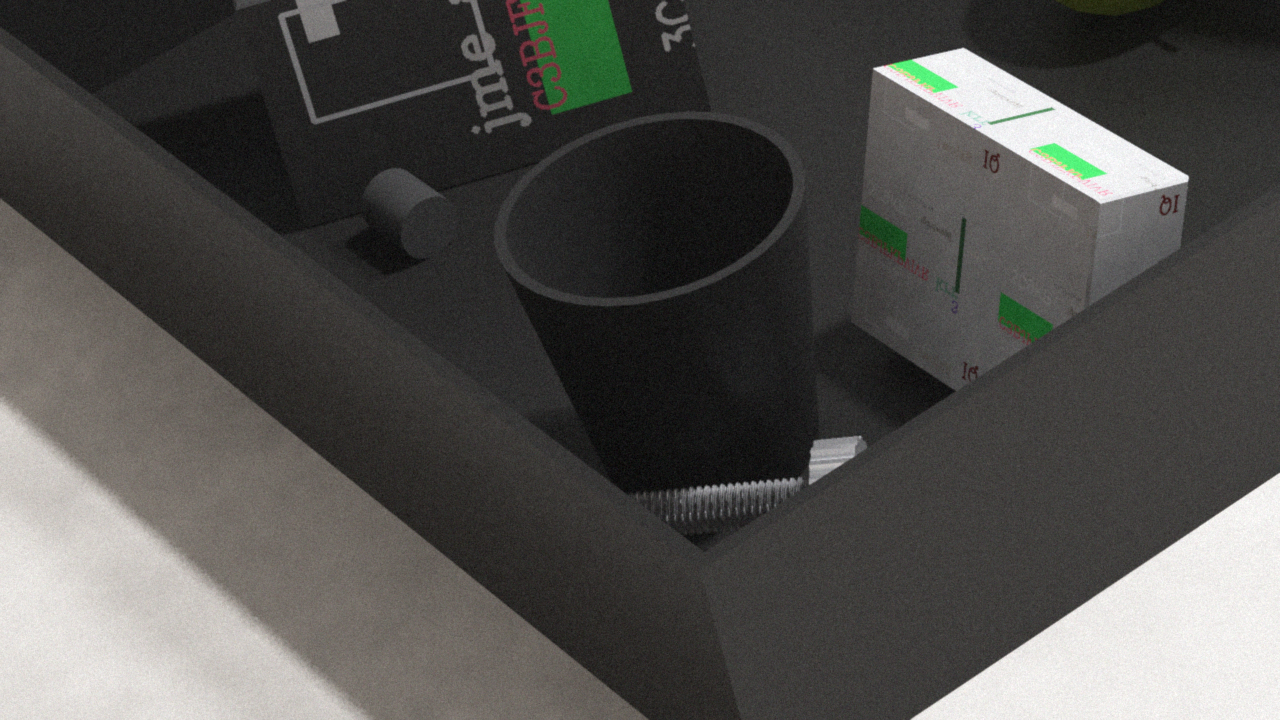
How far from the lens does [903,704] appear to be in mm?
1070

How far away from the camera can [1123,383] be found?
1.069 m

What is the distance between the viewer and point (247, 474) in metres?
1.202

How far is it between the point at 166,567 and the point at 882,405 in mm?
187

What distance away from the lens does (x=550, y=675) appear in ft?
3.654

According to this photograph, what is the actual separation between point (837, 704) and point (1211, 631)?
9.1cm

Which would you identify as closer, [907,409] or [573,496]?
[573,496]

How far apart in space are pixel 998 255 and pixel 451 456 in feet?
0.461

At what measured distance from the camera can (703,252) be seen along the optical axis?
1.162 meters

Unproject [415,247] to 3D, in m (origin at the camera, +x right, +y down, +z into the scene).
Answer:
(-0.061, -0.030, 1.251)

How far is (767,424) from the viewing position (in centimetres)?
112.7

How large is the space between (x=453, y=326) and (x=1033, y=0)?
0.193 m

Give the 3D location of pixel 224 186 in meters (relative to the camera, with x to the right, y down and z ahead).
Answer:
(-0.117, -0.049, 1.305)

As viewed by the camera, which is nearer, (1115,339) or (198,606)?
(1115,339)

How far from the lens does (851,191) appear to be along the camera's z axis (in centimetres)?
123.8

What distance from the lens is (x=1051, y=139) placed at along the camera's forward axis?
111.3 centimetres

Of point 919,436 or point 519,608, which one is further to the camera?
point 519,608
